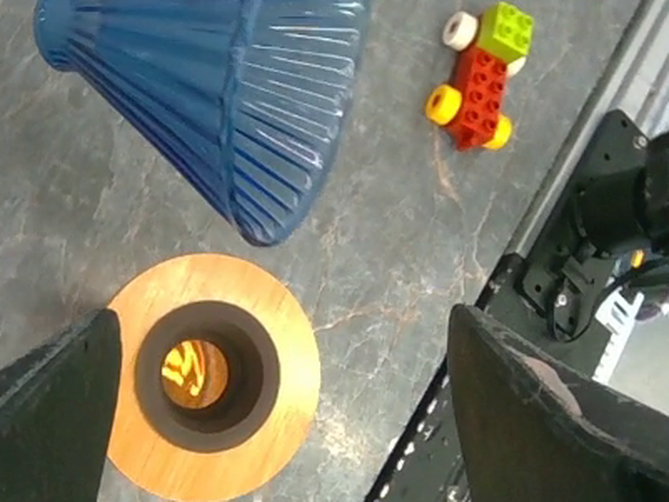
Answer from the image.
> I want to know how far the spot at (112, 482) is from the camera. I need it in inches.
Approximately 15.9 in.
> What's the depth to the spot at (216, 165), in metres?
About 0.162 m from the camera.
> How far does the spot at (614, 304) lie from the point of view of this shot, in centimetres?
Maybe 60.5 cm.
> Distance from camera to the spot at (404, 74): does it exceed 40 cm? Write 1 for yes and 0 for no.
1
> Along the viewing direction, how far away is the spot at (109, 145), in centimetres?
Estimated at 42.5 cm.
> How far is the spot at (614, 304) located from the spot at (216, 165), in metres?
My estimate is 0.515 m.
